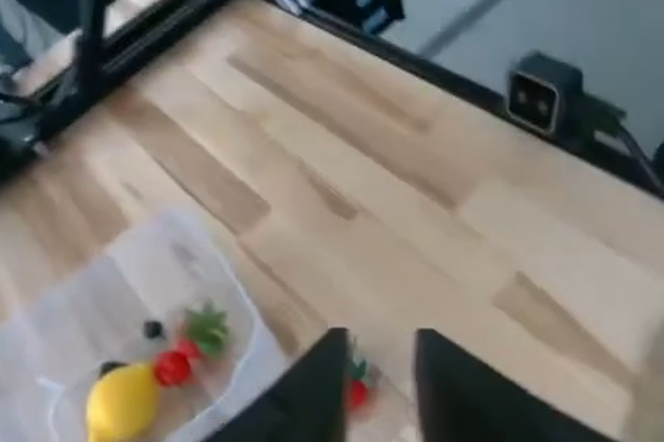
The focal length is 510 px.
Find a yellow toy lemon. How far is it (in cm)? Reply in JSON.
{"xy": [124, 400], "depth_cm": 33.1}
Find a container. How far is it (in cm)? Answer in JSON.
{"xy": [22, 378], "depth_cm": 39.8}
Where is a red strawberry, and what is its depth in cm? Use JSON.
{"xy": [172, 369], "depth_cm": 34.4}
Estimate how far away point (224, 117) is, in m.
0.496
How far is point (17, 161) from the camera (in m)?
0.536
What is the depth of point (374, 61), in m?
0.479
